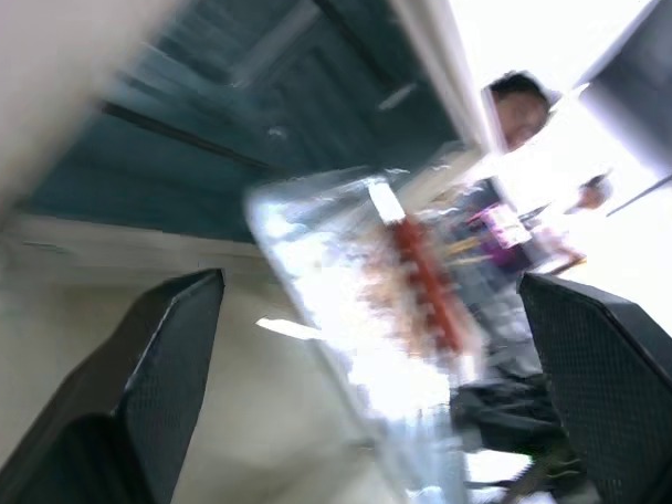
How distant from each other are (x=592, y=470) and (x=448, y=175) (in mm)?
295

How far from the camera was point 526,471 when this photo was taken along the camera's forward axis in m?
0.224

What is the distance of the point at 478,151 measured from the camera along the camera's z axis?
0.338m

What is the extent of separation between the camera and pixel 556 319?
0.089 m

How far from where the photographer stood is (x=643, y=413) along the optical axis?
6.4cm

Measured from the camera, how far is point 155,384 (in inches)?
2.64

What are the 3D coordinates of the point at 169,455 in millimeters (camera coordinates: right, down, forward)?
(-28, 34, 72)

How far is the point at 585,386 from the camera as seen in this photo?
0.077 m

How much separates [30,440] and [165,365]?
0.064 feet

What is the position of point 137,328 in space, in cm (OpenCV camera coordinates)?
(-3.2, 1.2, 7.0)

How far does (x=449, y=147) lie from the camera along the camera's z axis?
1.185 feet

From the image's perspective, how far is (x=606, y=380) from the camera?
72mm

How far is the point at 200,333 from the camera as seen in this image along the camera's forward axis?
9.0 centimetres

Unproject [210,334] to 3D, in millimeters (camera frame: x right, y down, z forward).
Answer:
(-28, 19, 98)
